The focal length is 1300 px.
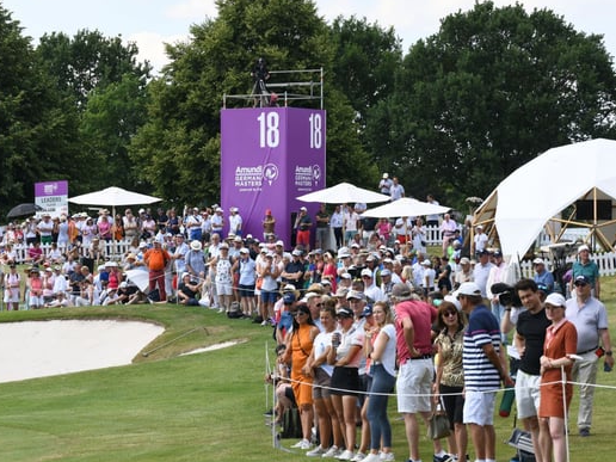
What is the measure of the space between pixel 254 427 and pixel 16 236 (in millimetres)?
29797

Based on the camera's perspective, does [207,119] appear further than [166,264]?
Yes

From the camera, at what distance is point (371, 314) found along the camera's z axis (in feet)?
49.2

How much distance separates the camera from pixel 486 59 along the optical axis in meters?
73.2

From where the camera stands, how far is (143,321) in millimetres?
33012

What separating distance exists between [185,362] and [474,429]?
48.9 feet

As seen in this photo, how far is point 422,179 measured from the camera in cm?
7636

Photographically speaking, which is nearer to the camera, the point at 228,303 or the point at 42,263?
the point at 228,303

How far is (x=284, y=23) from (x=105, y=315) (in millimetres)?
32232

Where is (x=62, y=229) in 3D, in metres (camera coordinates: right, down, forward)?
(-8.36, -0.04, 44.06)

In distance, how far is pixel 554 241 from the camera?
39.3m

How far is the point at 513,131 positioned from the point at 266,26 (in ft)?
52.8

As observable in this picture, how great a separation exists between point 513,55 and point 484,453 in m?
60.1

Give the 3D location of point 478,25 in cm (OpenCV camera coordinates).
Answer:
(963, -1163, 7390)

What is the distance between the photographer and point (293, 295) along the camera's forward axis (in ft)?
57.3

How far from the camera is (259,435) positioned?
17.2m

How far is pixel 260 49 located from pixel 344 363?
158 feet

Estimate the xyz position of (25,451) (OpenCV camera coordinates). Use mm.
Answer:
(-3826, 2994, 17498)

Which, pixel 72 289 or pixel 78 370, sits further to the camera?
pixel 72 289

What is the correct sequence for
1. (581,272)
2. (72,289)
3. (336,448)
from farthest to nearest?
(72,289) → (581,272) → (336,448)

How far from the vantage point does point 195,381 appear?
79.8 ft

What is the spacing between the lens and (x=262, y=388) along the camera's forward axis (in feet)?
73.0

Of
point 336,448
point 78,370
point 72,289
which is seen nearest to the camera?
point 336,448
